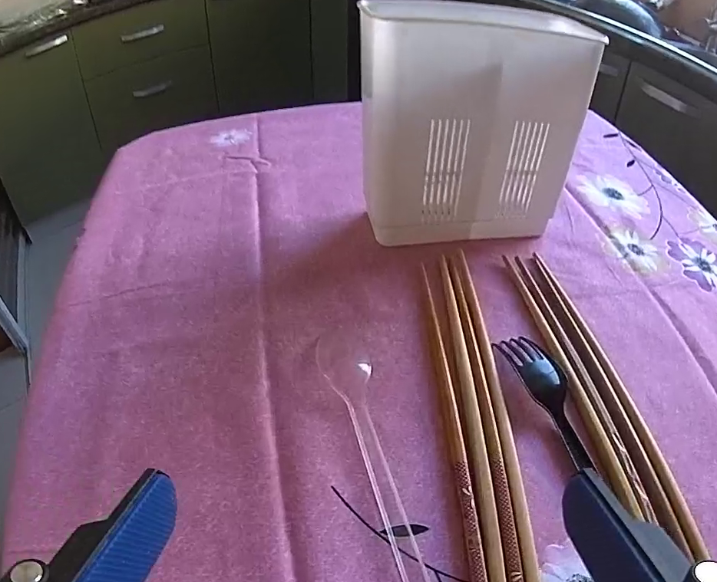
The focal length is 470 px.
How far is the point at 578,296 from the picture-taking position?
11.63 inches

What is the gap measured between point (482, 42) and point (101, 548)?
26.5cm

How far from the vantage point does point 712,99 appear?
1.876 ft

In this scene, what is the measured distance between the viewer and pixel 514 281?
0.30 meters

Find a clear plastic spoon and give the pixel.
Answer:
[381, 479]

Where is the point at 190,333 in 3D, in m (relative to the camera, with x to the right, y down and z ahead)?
(-0.101, 0.024, 0.273)

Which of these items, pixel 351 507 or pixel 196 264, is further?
pixel 196 264

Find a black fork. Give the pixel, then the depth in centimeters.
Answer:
[534,379], 23.9 centimeters

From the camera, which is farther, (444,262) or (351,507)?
(444,262)

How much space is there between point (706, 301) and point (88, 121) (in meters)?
1.77

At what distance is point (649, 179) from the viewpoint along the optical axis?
1.402ft

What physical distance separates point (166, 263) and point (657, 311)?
352 millimetres

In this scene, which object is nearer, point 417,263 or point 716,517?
point 716,517

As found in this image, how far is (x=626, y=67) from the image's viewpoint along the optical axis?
0.70m

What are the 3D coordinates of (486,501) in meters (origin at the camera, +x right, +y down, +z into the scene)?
(0.059, 0.095, 0.195)

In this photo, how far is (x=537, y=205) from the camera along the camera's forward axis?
31.4 centimetres

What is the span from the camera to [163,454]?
21.4cm

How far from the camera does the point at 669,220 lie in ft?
1.22

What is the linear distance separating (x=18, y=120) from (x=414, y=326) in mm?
1666
